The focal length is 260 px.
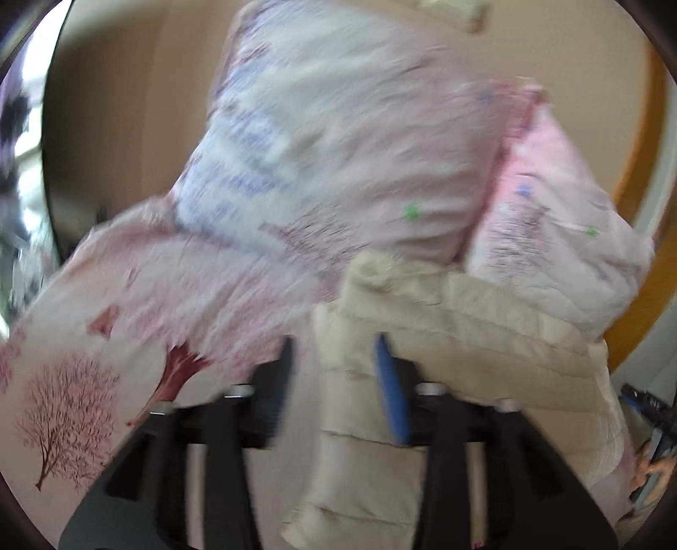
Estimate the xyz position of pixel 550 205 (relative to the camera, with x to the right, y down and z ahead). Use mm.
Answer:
(300, -99, 265)

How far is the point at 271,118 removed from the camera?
247mm

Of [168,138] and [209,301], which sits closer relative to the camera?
[209,301]

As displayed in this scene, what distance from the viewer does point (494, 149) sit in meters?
0.278

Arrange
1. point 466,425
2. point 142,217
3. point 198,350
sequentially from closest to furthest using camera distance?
1. point 466,425
2. point 198,350
3. point 142,217

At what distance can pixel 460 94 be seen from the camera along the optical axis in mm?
235

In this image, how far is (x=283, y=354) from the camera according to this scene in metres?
0.102

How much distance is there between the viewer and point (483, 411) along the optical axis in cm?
6.9

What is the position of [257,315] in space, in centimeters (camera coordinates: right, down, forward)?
(-8.3, 4.1, 26.1)

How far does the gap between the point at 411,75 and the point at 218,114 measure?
0.809 ft

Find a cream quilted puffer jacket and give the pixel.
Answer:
[466,330]

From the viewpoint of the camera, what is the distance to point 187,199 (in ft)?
0.952

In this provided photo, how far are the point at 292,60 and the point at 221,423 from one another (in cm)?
33.5

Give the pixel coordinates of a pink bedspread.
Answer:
(127, 296)

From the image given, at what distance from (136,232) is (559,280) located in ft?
2.072

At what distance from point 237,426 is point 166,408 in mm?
29

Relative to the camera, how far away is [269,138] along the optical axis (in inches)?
10.02

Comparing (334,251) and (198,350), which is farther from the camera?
(334,251)

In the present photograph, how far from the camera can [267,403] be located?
0.076 m
